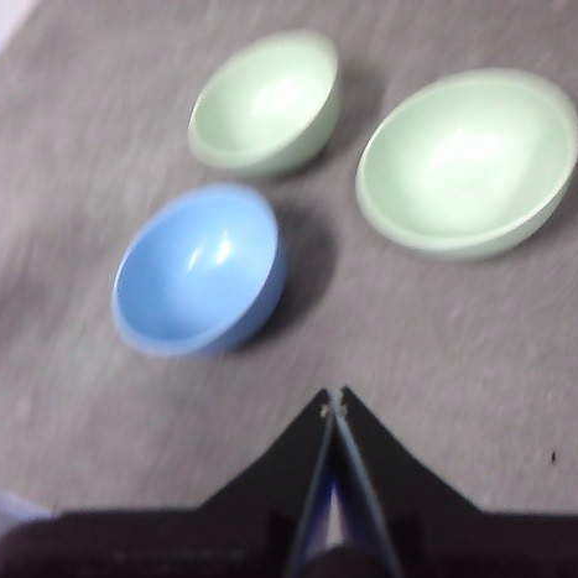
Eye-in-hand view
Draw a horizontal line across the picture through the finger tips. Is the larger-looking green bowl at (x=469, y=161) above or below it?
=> Above.
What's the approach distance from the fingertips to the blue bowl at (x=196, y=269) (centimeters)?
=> 32.4 cm.
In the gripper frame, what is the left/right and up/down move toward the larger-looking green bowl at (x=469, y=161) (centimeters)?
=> 9.9 cm right, 1.6 cm up.
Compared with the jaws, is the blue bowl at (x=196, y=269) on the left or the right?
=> Left.
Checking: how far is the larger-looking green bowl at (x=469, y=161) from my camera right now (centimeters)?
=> 40.6 cm.
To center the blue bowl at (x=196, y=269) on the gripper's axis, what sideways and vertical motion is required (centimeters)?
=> 11.4 cm left, 7.5 cm down.
